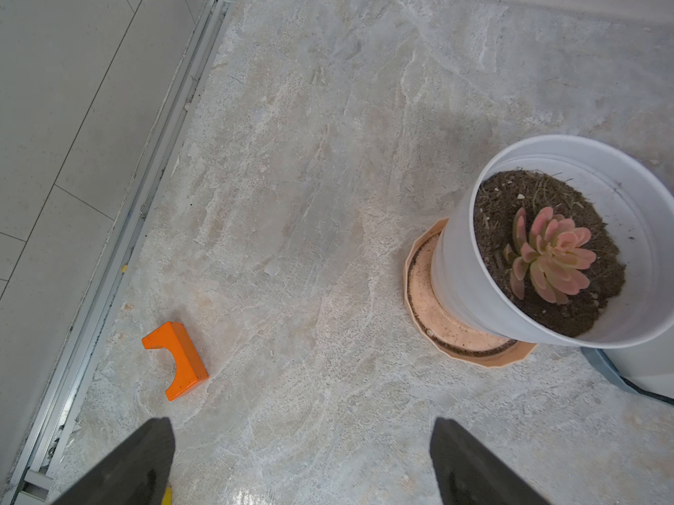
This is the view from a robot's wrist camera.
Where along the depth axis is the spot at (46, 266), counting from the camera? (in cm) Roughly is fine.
around 27 centimeters
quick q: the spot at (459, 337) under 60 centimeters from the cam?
yep
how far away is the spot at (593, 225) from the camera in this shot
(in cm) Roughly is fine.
around 24 centimeters
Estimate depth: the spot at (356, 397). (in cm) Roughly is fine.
around 28 centimeters
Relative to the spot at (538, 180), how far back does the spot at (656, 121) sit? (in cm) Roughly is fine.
around 13 centimeters
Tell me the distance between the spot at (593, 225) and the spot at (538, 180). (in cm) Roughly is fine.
around 5 centimeters
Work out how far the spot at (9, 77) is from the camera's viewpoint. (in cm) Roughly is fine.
around 21 centimeters
